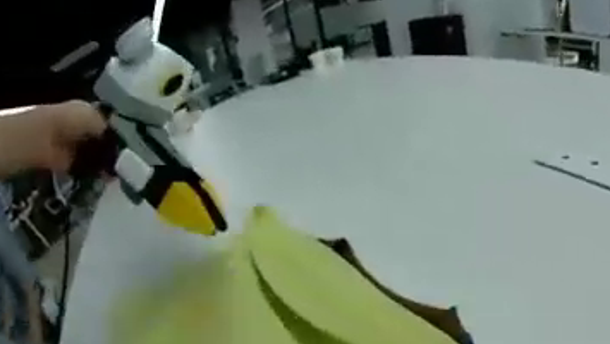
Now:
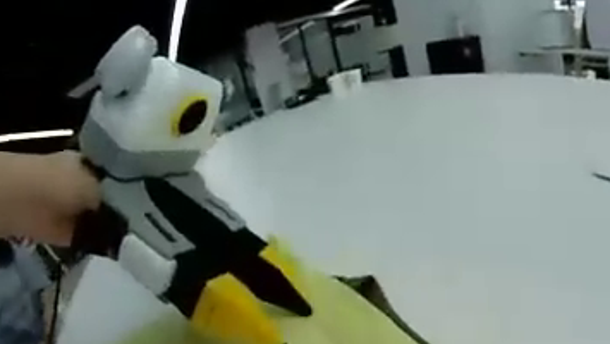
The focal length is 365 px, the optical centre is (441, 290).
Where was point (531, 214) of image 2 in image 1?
[473, 191]
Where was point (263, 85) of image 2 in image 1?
[246, 56]
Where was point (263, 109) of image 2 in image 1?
[245, 81]
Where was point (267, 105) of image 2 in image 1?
[249, 77]
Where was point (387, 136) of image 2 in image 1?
[363, 118]
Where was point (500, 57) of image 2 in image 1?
[483, 37]
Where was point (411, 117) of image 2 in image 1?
[386, 100]
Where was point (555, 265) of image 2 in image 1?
[483, 232]
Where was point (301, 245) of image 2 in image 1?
[287, 213]
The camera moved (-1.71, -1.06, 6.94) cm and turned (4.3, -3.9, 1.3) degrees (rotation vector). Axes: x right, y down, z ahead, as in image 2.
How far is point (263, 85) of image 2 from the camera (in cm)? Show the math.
In image 1: (246, 56)
Lens distortion: too large to triangulate
Estimated depth ≈ 466.5 cm
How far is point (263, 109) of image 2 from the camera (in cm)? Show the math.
In image 1: (245, 81)
Lens distortion: too large to triangulate
Estimated depth ≈ 483.6 cm
